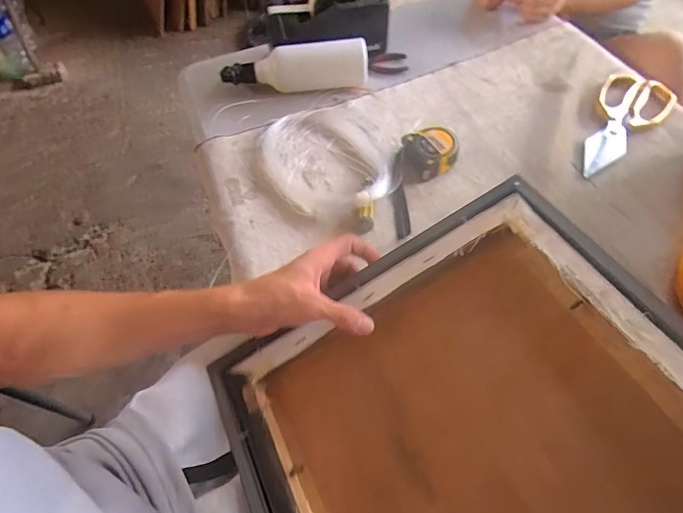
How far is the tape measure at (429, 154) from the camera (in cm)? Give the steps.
Edges: (403, 154), (458, 154)
True span across the line of sight ≈ 7.6 cm
Span in pixels = 458 - 403 = 55 px
Focal length ≈ 410 px
Depth = focal length × true span / span in pixels = 410 × 7.6 / 55 = 56.7 cm
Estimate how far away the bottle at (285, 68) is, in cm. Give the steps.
Edges: (220, 75), (368, 62)
True span across the line of sight ≈ 24.0 cm
Span in pixels = √((368 - 220)² + (75 - 62)²) = 149 px
Depth = focal length × true span / span in pixels = 410 × 24.0 / 149 = 66.0 cm
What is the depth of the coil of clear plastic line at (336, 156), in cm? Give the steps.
Edges: (257, 160), (394, 160)
True span across the line of sight ≈ 19.4 cm
Span in pixels = 394 - 257 = 137 px
Depth = focal length × true span / span in pixels = 410 × 19.4 / 137 = 58.1 cm
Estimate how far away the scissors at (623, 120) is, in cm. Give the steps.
Edges: (582, 174), (673, 93)
True span across the line of sight ≈ 17.6 cm
Span in pixels = √((673 - 582)² + (174 - 93)²) = 122 px
Depth = focal length × true span / span in pixels = 410 × 17.6 / 122 = 59.1 cm
